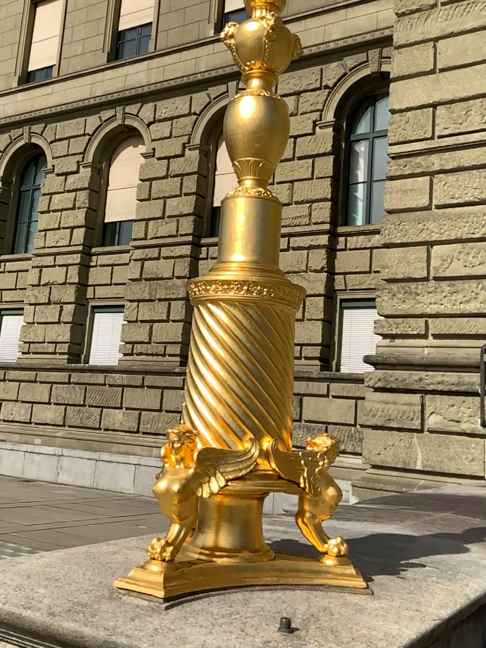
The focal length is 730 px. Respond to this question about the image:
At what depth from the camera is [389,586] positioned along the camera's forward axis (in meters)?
2.48

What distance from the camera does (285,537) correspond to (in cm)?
258

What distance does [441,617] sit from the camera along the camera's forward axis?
2.19m

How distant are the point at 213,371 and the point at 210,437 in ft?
0.69

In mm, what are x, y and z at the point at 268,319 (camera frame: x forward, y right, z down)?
(2509, 88, -14)

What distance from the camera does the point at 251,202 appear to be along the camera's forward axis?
8.49 feet

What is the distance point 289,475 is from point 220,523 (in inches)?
10.9

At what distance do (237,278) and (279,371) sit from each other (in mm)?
345

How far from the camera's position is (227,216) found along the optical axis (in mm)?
2619

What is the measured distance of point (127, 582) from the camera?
7.17 feet

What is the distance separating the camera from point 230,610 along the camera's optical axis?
6.76ft

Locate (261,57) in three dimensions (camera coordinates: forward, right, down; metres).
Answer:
(2.68, 0.07, -0.99)

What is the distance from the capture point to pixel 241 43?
2.70 metres

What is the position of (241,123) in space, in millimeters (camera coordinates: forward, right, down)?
(2637, -7, -732)

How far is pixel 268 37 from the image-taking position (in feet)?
8.78
